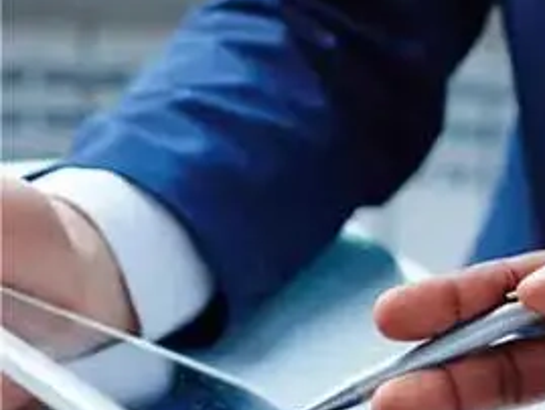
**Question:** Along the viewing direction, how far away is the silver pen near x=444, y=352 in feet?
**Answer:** About 3.9 ft.

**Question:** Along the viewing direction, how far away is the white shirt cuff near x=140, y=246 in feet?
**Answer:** About 4.5 ft.

